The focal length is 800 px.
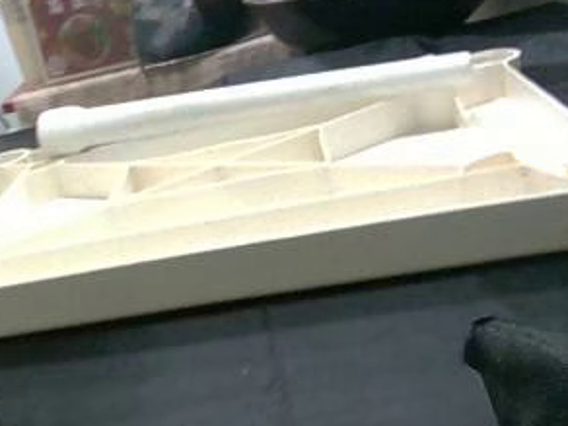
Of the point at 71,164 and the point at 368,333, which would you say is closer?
the point at 368,333

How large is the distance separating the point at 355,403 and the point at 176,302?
14.8 cm

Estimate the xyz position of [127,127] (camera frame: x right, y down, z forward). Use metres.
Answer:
(-0.142, -0.077, 0.723)

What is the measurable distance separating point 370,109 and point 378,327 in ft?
1.00

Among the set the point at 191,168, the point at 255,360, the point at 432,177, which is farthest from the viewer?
the point at 191,168

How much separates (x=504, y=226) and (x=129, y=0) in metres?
1.06

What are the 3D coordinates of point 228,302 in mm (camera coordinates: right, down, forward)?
(-32, 53, 466)

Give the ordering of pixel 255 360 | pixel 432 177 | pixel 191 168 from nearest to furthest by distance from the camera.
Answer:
1. pixel 255 360
2. pixel 432 177
3. pixel 191 168

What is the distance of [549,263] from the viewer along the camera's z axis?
44.2 centimetres

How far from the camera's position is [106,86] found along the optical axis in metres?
1.38

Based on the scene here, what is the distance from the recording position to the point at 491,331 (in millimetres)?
109

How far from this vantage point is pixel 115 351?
43.5cm

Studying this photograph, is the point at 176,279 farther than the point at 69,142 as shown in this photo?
No

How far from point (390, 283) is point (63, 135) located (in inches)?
15.72

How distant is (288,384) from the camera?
0.37 metres

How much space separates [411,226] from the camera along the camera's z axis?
44.5 cm

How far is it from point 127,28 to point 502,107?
0.87 metres

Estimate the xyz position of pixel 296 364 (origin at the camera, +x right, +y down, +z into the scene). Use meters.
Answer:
(0.006, 0.075, 0.389)

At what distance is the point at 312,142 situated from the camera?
653 millimetres

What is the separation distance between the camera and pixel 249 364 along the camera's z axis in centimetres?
39.7

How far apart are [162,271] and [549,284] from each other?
205 mm

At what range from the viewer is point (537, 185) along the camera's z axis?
0.48 meters

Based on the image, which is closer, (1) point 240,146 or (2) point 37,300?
(2) point 37,300
